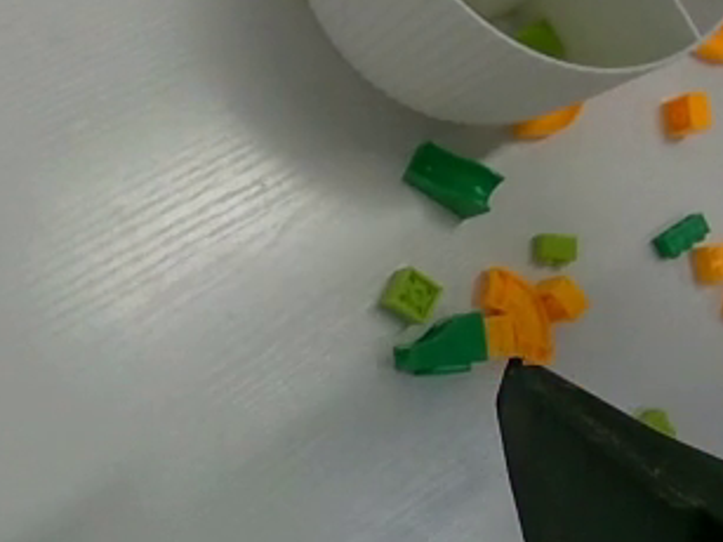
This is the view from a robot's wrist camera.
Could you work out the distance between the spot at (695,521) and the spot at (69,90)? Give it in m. 0.28 metres
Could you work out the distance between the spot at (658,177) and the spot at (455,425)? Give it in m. 0.15 metres
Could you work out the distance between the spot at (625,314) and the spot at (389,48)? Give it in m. 0.16 metres
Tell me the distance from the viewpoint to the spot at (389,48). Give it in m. 0.31 metres
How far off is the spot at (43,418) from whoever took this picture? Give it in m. 0.30 metres
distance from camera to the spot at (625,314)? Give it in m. 0.40 metres
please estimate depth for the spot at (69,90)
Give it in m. 0.32 metres
